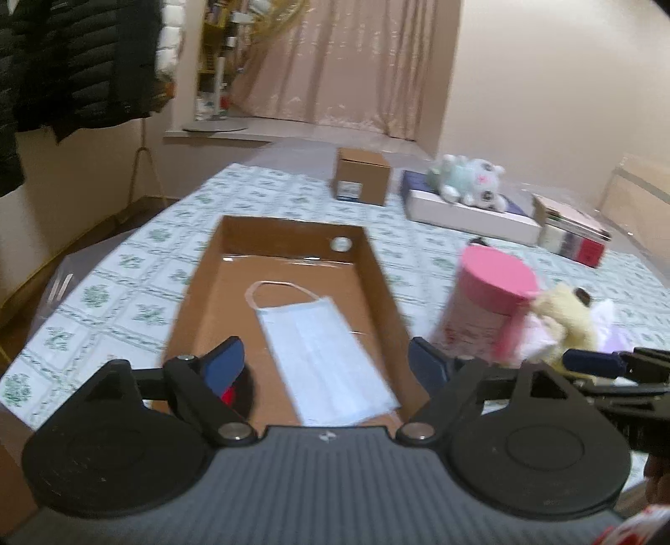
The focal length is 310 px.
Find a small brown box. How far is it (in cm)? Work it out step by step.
Position in the image: (362, 176)
Opposite edges: (333, 171), (389, 180)
Size in the image = √((389 − 333)² + (180 − 171)²) = 57 px
True size ≈ 13.6 cm
Distance from the camera = focal length × true size ÷ size in the image = 310 × 13.6 ÷ 57 = 74.0 cm
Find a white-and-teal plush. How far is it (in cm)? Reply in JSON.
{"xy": [468, 180], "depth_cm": 66.6}
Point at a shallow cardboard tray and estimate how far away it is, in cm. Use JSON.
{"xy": [209, 268], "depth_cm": 37.4}
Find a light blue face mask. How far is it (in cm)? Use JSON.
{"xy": [322, 348], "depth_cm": 33.3}
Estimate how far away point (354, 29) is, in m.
1.761
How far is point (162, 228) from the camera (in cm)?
50.0
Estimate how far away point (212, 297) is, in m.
0.375
